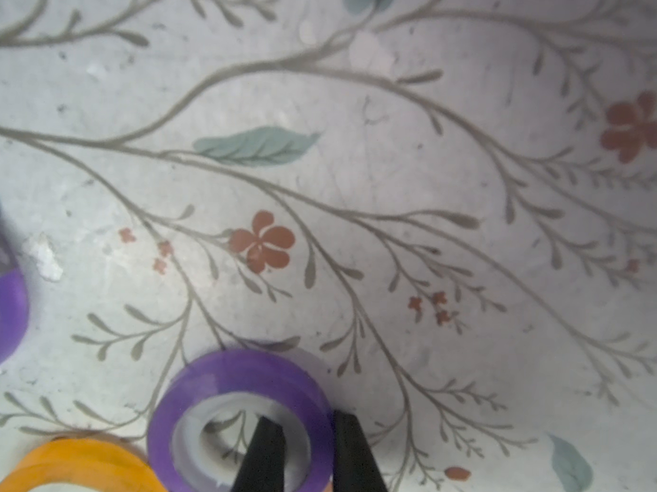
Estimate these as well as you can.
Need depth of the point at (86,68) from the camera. Looks like 0.07 meters.
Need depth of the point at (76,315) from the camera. Looks like 0.08 meters.
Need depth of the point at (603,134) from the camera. Looks like 0.08 meters.
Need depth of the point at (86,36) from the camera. Looks like 0.07 meters.
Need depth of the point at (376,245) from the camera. Looks like 0.08 meters.
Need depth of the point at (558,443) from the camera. Looks like 0.10 meters.
